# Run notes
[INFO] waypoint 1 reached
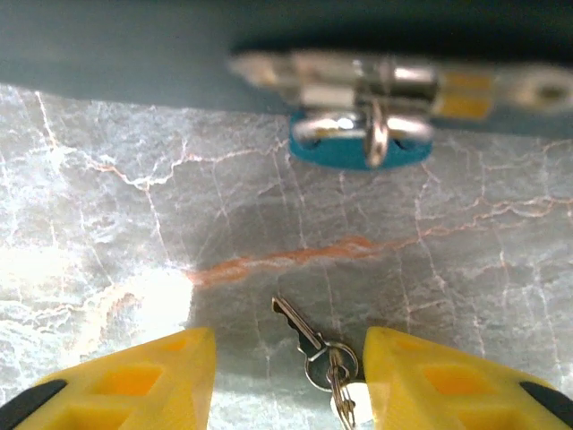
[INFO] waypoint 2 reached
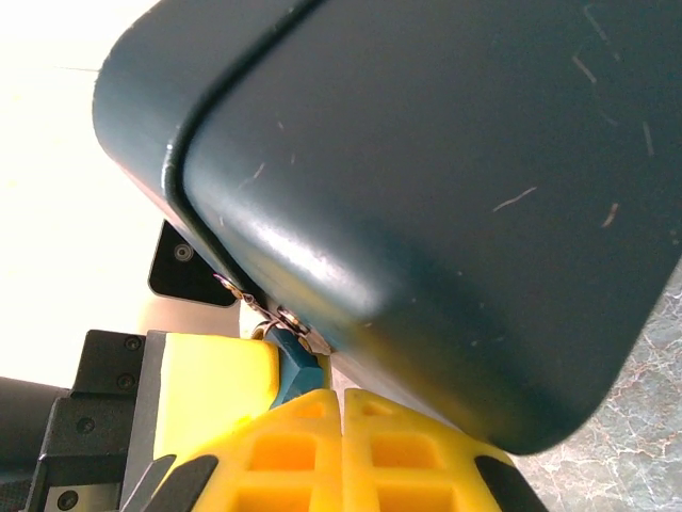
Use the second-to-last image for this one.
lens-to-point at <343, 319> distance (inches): 3.6
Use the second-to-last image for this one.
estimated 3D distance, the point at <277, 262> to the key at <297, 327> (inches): 0.7
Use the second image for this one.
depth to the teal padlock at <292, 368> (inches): 4.3
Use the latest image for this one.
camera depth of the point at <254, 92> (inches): 2.1
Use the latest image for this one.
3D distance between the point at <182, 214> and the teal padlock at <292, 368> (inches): 2.3
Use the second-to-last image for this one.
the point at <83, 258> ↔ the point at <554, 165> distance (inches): 4.9
